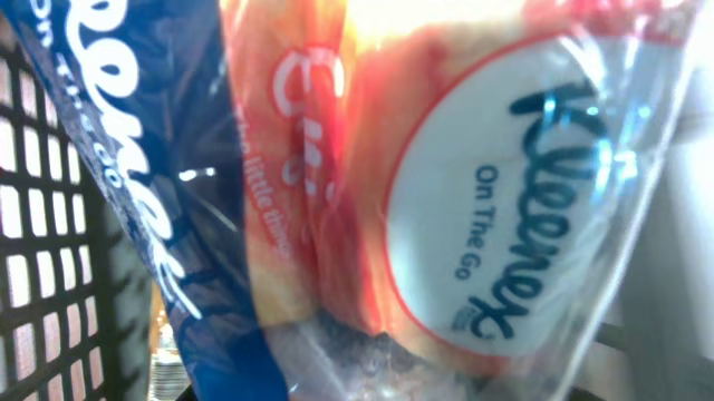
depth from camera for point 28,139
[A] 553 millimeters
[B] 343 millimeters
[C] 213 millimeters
C
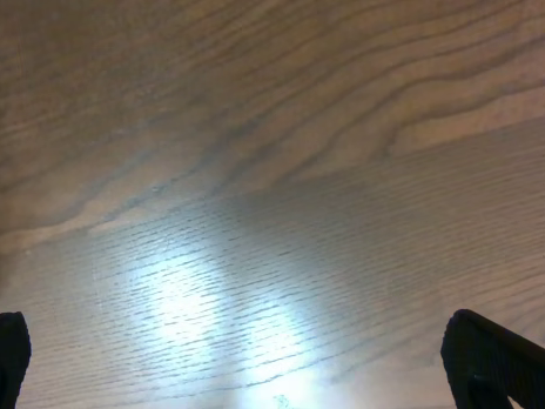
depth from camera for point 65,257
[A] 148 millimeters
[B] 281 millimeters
B
